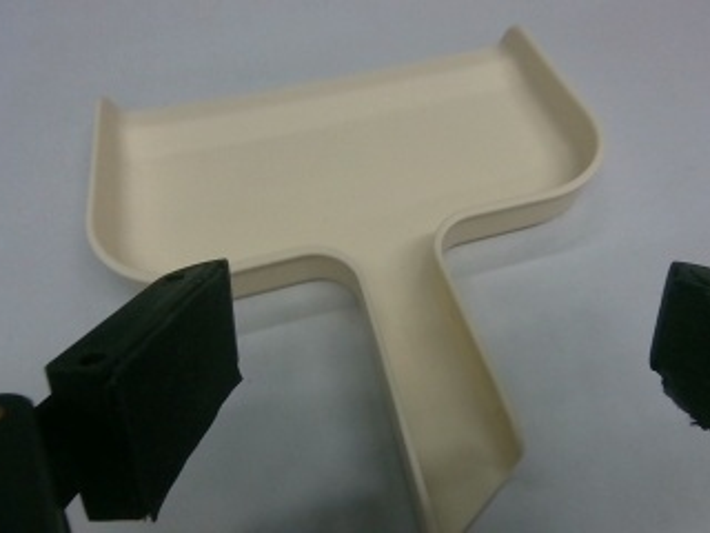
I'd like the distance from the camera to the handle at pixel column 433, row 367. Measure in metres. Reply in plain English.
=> Seen from the camera, the handle at pixel column 433, row 367 lies at a depth of 0.138 m.
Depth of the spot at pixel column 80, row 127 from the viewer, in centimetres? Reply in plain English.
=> The spot at pixel column 80, row 127 lies at roughly 20.9 cm from the camera.
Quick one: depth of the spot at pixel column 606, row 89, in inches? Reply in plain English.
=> The spot at pixel column 606, row 89 lies at roughly 7.9 in from the camera.
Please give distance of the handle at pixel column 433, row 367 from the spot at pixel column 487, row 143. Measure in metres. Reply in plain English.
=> The Euclidean distance from the handle at pixel column 433, row 367 to the spot at pixel column 487, row 143 measures 0.095 m.
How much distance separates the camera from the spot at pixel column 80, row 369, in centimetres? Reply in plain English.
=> The range from the camera to the spot at pixel column 80, row 369 is 6.3 cm.
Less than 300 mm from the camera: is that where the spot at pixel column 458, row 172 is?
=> Yep
